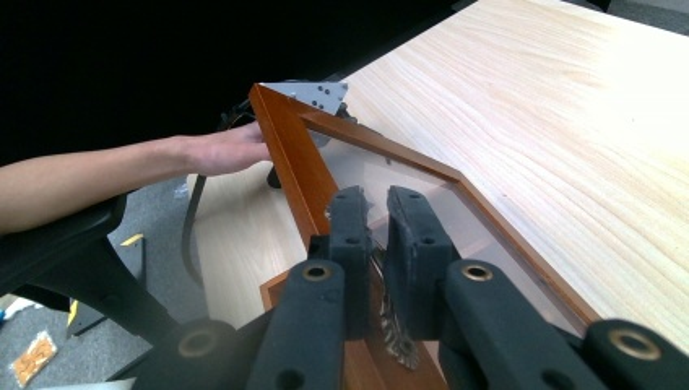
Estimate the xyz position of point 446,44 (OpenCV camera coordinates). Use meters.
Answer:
(0.154, -0.226, 0.530)

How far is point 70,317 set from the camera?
1.426 metres

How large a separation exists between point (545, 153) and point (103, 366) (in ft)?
4.967

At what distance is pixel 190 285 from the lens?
53.01 inches

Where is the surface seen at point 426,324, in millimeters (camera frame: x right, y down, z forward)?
(19, 30, 82)

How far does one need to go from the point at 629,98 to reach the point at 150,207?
1867 millimetres

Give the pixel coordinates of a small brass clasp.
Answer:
[397,337]

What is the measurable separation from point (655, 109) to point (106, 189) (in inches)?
22.71

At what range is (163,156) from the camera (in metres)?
0.379

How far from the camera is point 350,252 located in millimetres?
79

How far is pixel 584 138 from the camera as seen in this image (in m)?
0.355

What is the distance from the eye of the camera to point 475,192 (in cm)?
34.0

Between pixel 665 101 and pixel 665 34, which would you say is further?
pixel 665 34

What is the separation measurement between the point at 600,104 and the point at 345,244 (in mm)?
413

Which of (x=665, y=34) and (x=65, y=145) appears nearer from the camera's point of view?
(x=665, y=34)

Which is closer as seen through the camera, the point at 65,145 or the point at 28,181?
the point at 28,181

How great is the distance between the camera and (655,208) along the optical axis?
0.292 meters

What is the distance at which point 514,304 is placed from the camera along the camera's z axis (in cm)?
6.1
